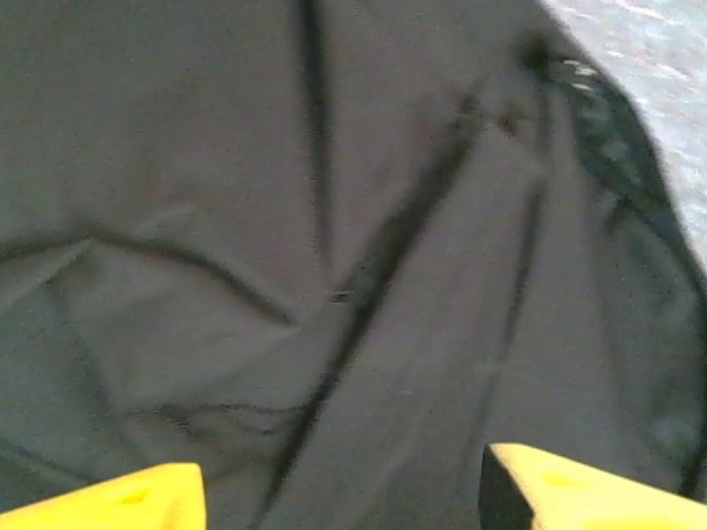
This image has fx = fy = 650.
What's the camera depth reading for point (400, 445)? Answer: The camera is separated from point (400, 445) by 23.7 cm.
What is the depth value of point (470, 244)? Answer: The z-distance from the camera to point (470, 244) is 25.8 cm.
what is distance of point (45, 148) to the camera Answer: In camera coordinates, point (45, 148) has a depth of 17.9 cm.
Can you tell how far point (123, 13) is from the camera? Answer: The camera is separated from point (123, 13) by 19.6 cm.
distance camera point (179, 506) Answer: Measured from the camera, point (179, 506) is 8.1 cm away.
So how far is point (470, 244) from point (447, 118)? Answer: As the crow flies, point (470, 244) to point (447, 118) is 5.2 cm.
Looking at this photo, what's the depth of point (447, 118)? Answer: Point (447, 118) lies at roughly 26.3 cm from the camera.
